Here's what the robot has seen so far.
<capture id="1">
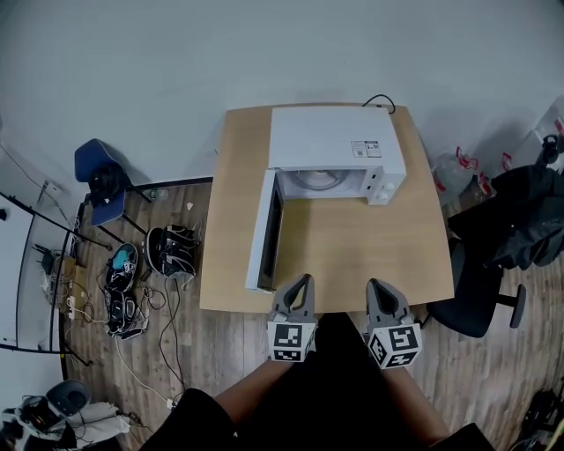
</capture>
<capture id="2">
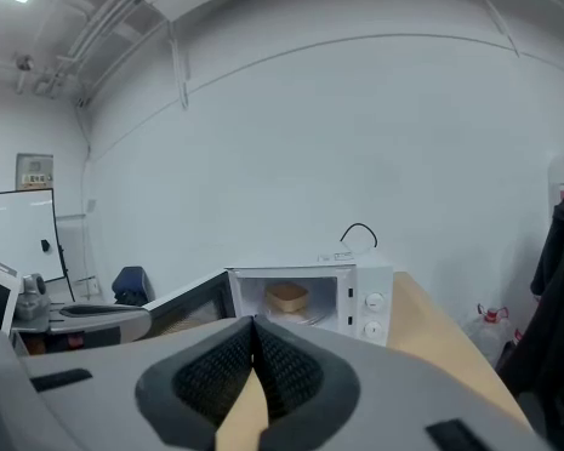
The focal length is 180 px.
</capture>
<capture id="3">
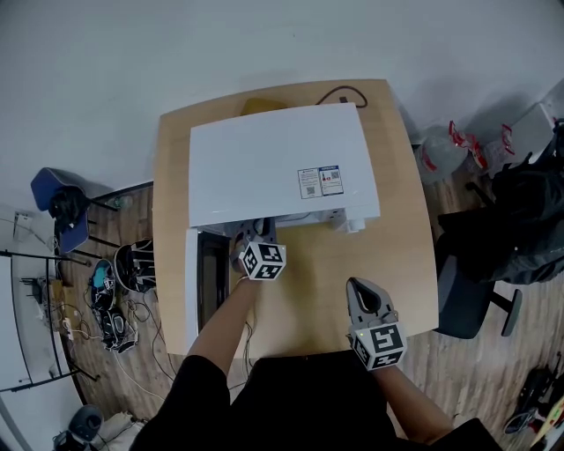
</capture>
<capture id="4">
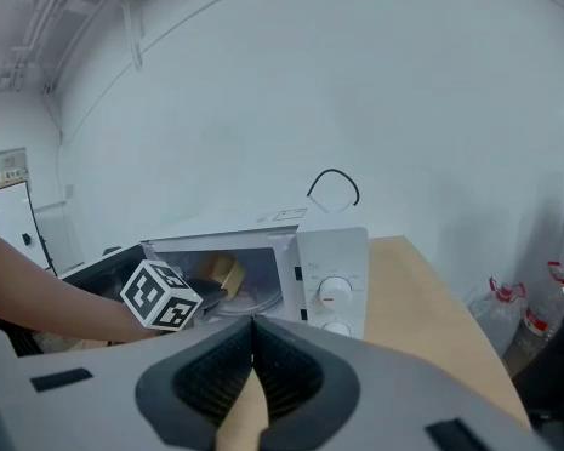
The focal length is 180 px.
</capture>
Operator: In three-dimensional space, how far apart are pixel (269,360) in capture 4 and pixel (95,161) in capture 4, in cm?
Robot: 189.8
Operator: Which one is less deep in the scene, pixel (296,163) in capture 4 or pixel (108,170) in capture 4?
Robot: pixel (296,163) in capture 4
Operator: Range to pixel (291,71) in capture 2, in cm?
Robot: 88.4
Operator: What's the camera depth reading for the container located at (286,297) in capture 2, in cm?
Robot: 59.5
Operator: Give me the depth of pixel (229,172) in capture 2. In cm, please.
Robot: 103.0
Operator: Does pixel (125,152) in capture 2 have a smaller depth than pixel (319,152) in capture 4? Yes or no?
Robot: No.
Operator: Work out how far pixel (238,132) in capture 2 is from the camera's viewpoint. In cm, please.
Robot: 99.2
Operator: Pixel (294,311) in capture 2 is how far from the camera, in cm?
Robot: 57.5
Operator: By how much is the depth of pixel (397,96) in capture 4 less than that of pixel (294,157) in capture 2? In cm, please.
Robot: 37.3
